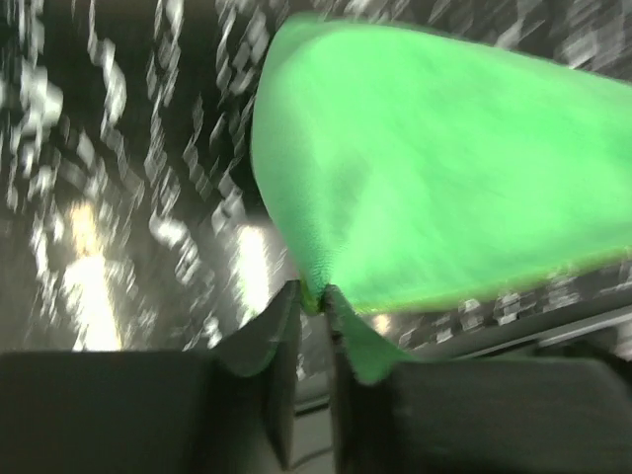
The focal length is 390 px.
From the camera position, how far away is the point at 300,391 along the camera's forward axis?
41.8cm

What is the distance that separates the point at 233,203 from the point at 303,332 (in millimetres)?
153

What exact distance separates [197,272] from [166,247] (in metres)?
0.036

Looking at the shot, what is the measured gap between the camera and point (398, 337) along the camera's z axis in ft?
1.492

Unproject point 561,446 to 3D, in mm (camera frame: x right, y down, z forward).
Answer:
(19, 16, 29)

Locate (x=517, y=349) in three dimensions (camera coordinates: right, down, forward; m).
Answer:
(0.280, 0.151, 0.533)

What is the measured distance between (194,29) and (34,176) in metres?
0.178

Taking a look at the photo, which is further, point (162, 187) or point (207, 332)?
point (207, 332)

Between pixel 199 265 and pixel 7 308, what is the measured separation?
0.153m

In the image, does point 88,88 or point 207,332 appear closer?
point 88,88

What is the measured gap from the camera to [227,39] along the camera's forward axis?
0.338 meters

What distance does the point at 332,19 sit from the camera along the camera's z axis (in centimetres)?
36.9

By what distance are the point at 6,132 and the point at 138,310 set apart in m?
0.173

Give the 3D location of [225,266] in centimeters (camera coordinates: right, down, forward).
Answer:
(-8.8, 2.4, 36.7)

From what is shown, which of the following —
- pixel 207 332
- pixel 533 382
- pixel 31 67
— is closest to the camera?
pixel 533 382

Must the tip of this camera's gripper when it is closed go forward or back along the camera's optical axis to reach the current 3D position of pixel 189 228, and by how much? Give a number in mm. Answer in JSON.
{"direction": "forward", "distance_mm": 200}

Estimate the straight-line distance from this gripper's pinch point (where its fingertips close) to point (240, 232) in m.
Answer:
0.231

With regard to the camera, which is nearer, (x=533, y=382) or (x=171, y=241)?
(x=533, y=382)

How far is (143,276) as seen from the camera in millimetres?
341

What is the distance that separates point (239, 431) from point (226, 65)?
0.351m

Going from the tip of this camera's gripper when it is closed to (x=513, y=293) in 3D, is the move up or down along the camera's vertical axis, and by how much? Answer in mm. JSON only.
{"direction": "down", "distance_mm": 52}

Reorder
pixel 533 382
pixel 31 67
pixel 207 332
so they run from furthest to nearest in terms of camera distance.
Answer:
pixel 207 332
pixel 31 67
pixel 533 382

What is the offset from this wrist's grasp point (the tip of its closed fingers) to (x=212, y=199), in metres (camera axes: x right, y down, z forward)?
(-0.094, -0.057, 0.205)

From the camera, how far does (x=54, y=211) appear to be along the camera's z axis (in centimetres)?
30.9

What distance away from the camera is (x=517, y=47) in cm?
45.7

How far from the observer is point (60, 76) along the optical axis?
0.977ft

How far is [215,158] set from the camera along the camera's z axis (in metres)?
0.350
